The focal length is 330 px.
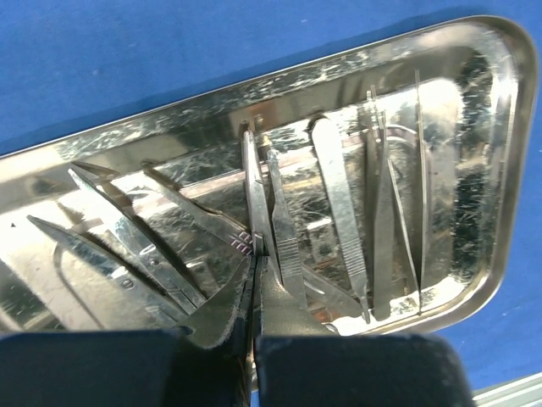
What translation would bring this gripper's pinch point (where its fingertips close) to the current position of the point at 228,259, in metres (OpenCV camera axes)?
(-0.014, 0.000, 0.003)

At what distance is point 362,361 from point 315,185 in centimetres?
11.1

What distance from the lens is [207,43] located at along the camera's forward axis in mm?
106

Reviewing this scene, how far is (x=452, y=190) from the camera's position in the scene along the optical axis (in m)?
0.156

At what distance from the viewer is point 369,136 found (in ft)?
0.440

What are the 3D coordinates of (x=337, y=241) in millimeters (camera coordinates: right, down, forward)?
(29, 17, 158)

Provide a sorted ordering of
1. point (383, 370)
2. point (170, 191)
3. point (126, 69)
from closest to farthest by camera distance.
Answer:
point (383, 370) < point (126, 69) < point (170, 191)

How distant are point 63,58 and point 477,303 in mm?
230

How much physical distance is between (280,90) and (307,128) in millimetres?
19

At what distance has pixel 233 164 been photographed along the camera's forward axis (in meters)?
0.130

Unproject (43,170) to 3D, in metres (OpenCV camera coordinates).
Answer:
(-0.082, -0.013, 0.116)

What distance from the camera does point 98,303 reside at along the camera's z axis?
0.496 feet

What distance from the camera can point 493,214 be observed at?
0.535ft

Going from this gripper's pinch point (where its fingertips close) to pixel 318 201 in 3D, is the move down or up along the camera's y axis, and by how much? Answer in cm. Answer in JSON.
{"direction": "up", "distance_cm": 2.7}

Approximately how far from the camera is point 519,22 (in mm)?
121

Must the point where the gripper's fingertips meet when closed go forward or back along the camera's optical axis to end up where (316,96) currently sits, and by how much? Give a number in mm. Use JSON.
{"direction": "back", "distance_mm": 27}

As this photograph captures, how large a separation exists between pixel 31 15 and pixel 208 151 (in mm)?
64

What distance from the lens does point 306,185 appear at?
14.0cm

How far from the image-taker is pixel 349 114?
0.128 m

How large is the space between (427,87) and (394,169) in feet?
0.114

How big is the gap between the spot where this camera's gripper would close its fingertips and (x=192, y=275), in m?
0.032

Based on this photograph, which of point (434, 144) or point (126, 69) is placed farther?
point (434, 144)

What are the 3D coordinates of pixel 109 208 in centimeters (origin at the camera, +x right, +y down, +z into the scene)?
(-6.6, 0.1, 12.9)

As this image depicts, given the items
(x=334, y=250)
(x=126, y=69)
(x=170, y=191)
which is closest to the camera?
(x=126, y=69)

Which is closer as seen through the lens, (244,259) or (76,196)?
(76,196)

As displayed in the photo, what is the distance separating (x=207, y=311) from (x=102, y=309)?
9.4cm

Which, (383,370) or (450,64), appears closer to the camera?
(383,370)
